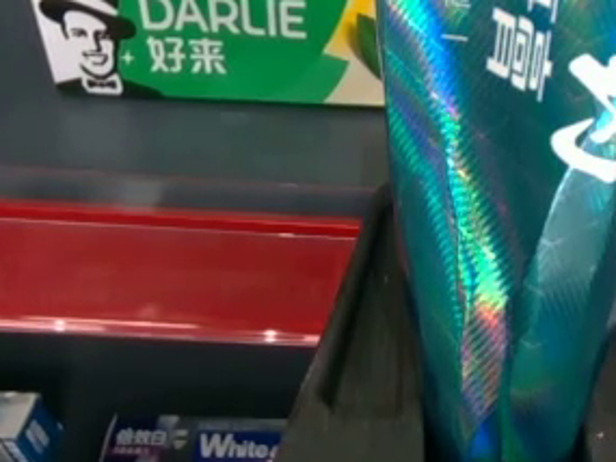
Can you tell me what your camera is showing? It shows a shiny teal package close up at the right, in front of dark shelving with a red edge, a green Darlie box above it and a couple of small boxes below.
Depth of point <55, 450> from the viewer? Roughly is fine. approximately 64cm
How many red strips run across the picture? There is one red strip running across the picture.
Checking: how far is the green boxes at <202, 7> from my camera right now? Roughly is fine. approximately 23cm
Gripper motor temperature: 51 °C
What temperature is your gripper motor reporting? My gripper motor is reporting 51 °C.
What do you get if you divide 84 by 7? You get 12.
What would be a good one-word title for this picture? Toothpaste
